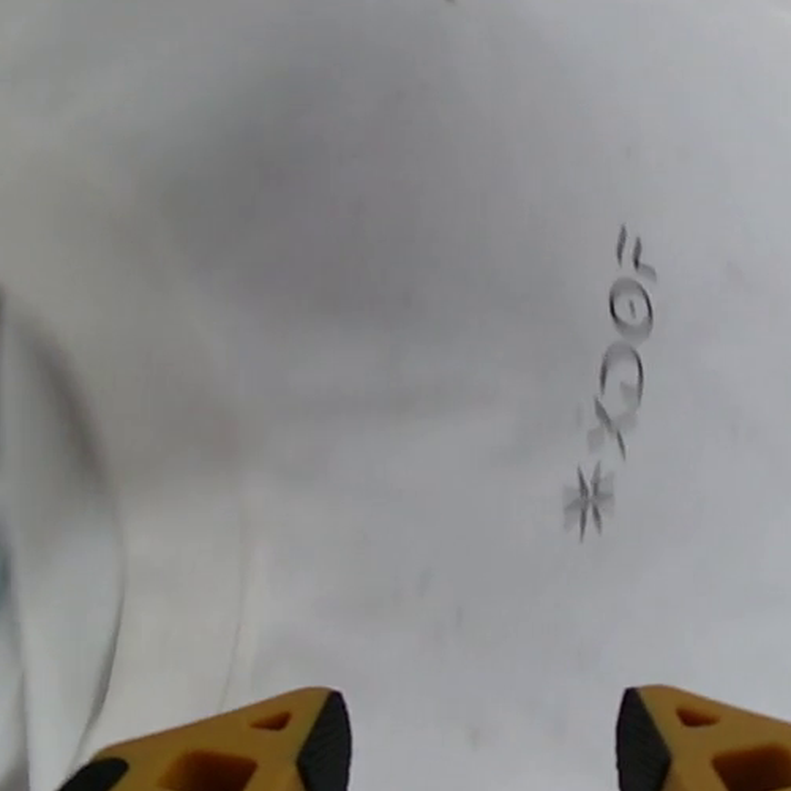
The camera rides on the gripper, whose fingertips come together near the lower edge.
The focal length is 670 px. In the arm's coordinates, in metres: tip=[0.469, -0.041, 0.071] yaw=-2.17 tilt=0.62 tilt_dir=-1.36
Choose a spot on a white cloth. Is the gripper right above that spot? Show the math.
White cloth: at (543, 332)
Going straight down, the gripper lands at: (354, 616)
Gap right in the picture ≈ 0.046 m
Gap up in the picture ≈ 0.064 m
Picture right, in the arm's axes = (cos(yaw), sin(yaw)) = (cos(-2.17), sin(-2.17)) = (-0.564, -0.826)
Picture up, in the arm's axes = (-sin(yaw), cos(yaw)) = (0.826, -0.564)
Move = gap right * picture right + gap up * picture up = 0.046 * (-0.564, -0.826) + 0.064 * (0.826, -0.564) = (0.027, -0.074) m
New position = tip + move = (0.469, -0.041) + (0.027, -0.074) = (0.496, -0.115) m
Distance to move = sqrt(0.027^2 + (-0.074)^2) = 0.079 m
Lined up (within 0.02 m)? 0.079 >= 0.02, so no
